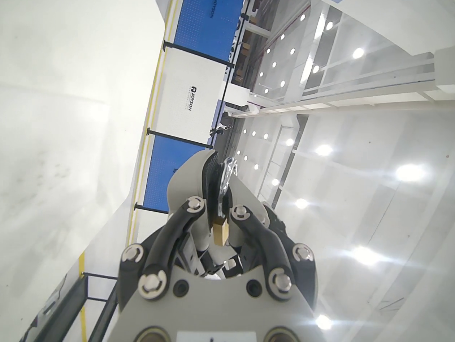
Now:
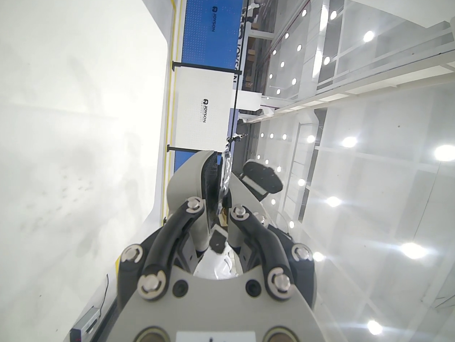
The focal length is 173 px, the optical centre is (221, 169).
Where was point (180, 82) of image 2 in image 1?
[169, 64]
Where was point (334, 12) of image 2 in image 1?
[330, 23]
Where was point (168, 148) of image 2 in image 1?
[148, 131]
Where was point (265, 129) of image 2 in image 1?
[248, 126]
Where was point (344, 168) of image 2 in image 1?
[316, 174]
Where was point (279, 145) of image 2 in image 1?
[260, 143]
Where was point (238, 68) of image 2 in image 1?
[231, 61]
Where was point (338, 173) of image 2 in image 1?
[309, 177]
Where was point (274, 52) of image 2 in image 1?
[268, 51]
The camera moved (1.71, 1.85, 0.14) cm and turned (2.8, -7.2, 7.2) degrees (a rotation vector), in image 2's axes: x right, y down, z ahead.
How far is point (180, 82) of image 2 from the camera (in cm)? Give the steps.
In image 1: (169, 64)
Lens distortion: small
With the camera's turn undone = (169, 64) rotated by (-2.8, 7.2, -7.2) degrees = (182, 84)
Parallax in x = 182 - 180 = 2 px, too small to triangulate
Depth ~ 293.2 cm
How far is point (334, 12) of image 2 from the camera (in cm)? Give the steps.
In image 1: (330, 23)
Lens distortion: too large to triangulate
Depth ~ 419.4 cm
